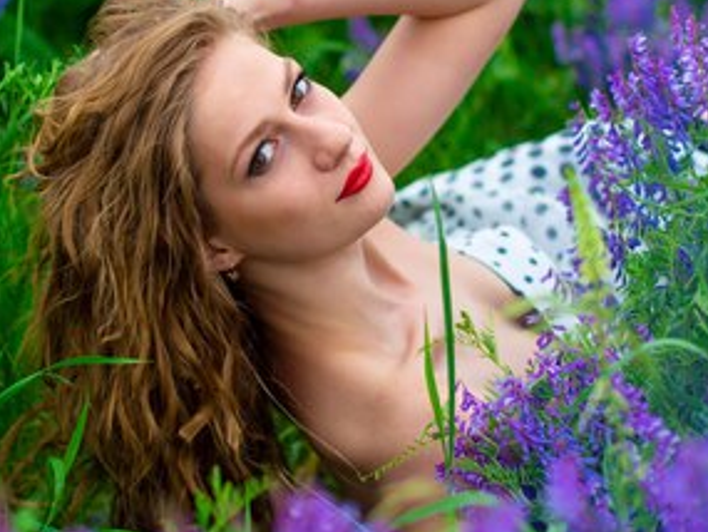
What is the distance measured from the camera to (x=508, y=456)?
2.48 meters

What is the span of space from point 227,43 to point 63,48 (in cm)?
144

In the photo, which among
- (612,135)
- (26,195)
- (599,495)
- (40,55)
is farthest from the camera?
(40,55)

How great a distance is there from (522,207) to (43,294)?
1.10 metres

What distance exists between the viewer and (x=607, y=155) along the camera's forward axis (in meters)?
2.62

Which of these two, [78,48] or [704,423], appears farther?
[78,48]

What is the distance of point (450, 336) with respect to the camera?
2.33 meters

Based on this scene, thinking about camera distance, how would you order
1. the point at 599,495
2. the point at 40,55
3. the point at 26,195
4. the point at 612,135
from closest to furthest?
the point at 599,495 → the point at 612,135 → the point at 26,195 → the point at 40,55

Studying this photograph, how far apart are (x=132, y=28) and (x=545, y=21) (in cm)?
163

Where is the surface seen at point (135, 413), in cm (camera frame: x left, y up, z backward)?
(36, -24, -277)

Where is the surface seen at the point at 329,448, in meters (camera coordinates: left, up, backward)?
(0.04, -0.31, -2.86)

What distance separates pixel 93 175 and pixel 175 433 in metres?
0.44

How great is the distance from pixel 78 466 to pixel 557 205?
3.78ft

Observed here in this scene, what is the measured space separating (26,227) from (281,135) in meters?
0.71

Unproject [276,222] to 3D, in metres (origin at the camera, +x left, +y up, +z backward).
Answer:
(0.12, 0.07, -2.68)

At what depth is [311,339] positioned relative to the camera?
2.86 meters

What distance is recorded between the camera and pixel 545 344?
2.51 meters

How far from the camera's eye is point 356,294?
9.37ft

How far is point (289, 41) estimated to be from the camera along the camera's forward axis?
13.3 ft

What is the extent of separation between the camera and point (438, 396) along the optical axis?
99.1 inches

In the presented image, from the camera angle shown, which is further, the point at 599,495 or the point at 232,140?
the point at 232,140

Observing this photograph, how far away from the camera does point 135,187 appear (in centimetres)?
273

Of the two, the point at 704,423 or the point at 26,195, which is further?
the point at 26,195
